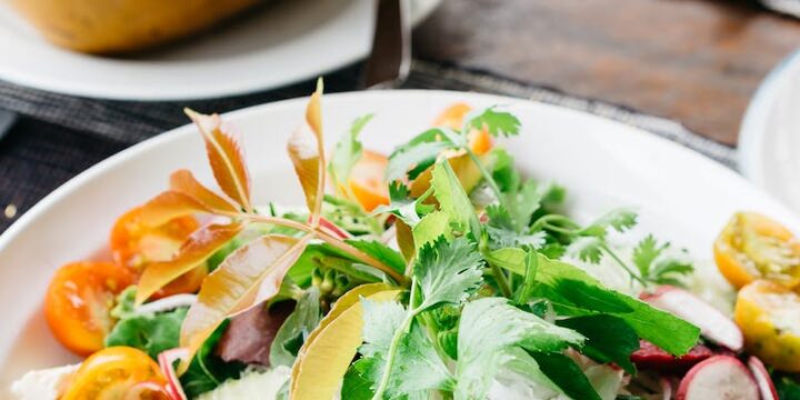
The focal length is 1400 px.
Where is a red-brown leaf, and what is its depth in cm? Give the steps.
Location: (310, 156)
Opposite edges: (313, 225), (318, 85)
Size in the image = sqrt((318 - 313)^2 + (225 - 85)^2) = 140 px
Actual size ≈ 4.0 cm
Depth = focal length * actual size / size in the image = 1400 * 4.0 / 140 = 40.0 cm
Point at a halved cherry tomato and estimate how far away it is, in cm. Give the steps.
Location: (155, 248)
Opposite edges: (115, 223), (203, 278)
Size in the image = sqrt((203 - 115)^2 + (278 - 223)^2) = 104 px
Actual size ≈ 3.4 cm
Depth = focal length * actual size / size in the image = 1400 * 3.4 / 104 = 45.8 cm
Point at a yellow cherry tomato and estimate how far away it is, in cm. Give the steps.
Location: (370, 180)
Opposite edges: (369, 150), (370, 210)
Size in the image = sqrt((370 - 369)^2 + (210 - 150)^2) = 60 px
Actual size ≈ 2.0 cm
Depth = focal length * actual size / size in the image = 1400 * 2.0 / 60 = 46.7 cm
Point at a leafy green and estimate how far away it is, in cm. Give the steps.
Location: (587, 305)
Opposite edges: (489, 253), (696, 342)
Size in the image = sqrt((696 - 489)^2 + (342 - 253)^2) = 225 px
Actual size ≈ 6.0 cm
Depth = focal length * actual size / size in the image = 1400 * 6.0 / 225 = 37.3 cm
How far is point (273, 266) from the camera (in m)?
0.392
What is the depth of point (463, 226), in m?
0.374
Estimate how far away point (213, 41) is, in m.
0.592
